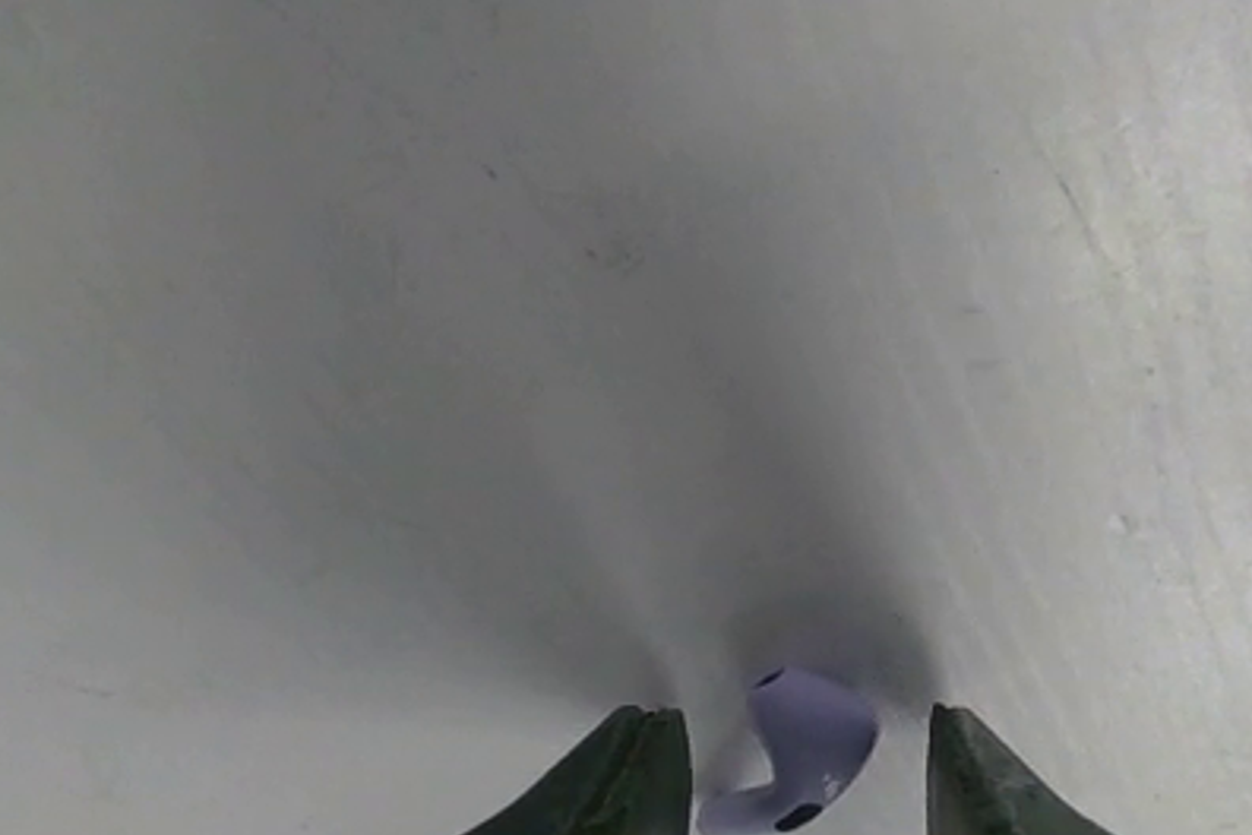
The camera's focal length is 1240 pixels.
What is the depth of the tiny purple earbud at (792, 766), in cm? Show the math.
Actual span ≈ 2.0 cm
Edge pixels: (765, 834), (828, 681)
Span in the image = √((828 - 765)² + (834 - 681)²) = 165 px
Depth = focal length × actual span / span in the image = 1240 × 2.0 / 165 = 15.0 cm
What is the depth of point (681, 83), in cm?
10.8
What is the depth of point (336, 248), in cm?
11.8
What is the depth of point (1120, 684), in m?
0.15
